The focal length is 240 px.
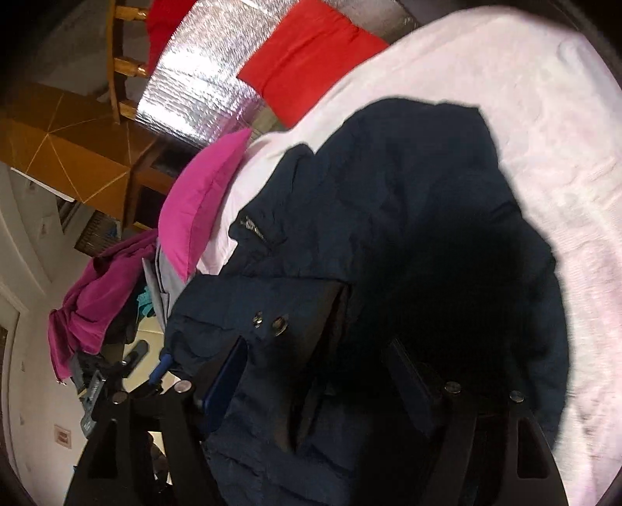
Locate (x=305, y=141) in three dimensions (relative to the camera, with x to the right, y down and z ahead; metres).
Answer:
(-0.019, -0.263, 0.427)

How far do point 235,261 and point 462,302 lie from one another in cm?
35.1

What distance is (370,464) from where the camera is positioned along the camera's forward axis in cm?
10.6

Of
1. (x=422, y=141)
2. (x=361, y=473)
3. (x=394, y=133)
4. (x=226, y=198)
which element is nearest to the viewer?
(x=361, y=473)

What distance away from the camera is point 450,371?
0.097m

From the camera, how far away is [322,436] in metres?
0.140

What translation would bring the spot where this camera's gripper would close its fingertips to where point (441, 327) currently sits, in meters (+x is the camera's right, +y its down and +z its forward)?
(0.060, -0.010, -0.027)

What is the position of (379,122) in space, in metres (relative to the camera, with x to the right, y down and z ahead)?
(0.057, -0.133, 0.174)

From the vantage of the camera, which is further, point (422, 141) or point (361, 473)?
point (422, 141)

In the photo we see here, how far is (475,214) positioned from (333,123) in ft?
1.164

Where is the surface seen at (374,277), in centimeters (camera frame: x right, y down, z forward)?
(3.7, 0.2, 14.6)

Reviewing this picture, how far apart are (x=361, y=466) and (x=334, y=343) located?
8.5cm

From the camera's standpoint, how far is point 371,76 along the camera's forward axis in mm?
317

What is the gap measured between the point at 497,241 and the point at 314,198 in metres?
0.191

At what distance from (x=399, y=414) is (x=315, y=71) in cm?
69.4

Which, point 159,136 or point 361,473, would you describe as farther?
point 159,136

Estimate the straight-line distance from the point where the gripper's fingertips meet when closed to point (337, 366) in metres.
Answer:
0.035

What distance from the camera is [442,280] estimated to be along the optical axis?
0.105 meters

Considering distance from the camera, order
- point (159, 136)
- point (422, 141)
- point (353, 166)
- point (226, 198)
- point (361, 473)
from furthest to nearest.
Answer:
point (159, 136) → point (226, 198) → point (353, 166) → point (422, 141) → point (361, 473)

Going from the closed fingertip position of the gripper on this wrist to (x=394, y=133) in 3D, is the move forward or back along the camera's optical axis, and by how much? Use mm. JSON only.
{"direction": "forward", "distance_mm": 30}

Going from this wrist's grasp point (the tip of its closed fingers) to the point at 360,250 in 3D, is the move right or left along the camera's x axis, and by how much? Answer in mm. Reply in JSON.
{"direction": "right", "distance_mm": 30}

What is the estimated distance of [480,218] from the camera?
8.7cm

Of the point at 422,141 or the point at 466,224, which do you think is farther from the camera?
the point at 422,141

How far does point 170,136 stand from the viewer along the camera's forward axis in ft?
2.499

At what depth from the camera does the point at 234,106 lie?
71.0 cm

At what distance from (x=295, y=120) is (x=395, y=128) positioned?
49.5 cm

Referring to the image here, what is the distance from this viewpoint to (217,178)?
476 mm
